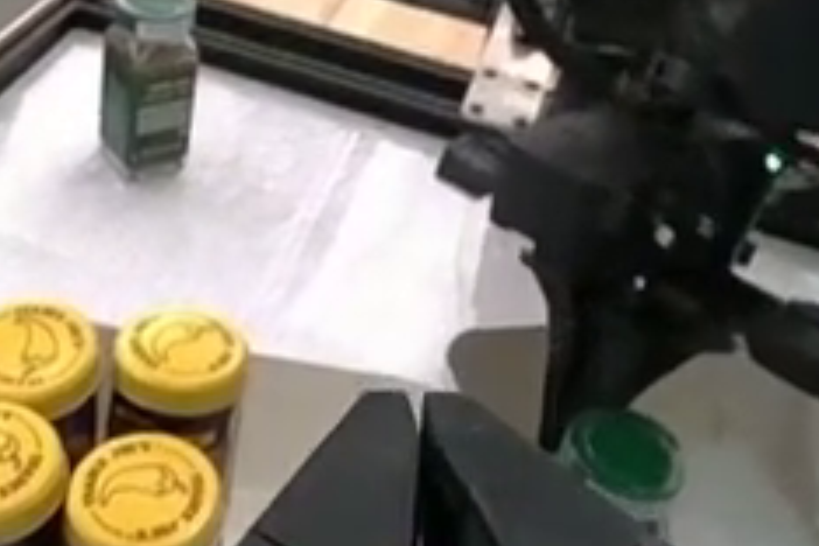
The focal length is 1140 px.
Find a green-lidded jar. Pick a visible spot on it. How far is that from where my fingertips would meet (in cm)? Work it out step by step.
Where the fingertips would meet: at (424, 449), depth ≈ 11.0 cm
Green-lidded jar: at (617, 446), depth ≈ 40.7 cm
Ahead = object depth − fingertip depth = 40.7 − 11.0 = 29.7 cm
Right of the fingertips ≈ 9.7 cm
Down from the fingertips ≈ 5.1 cm
Total distance = √(ahead² + right² + down²) = √(29.7² + 9.7² + 5.1²) = 31.7 cm
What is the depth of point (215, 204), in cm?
67.2
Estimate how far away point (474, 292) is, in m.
0.644
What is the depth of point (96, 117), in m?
0.723
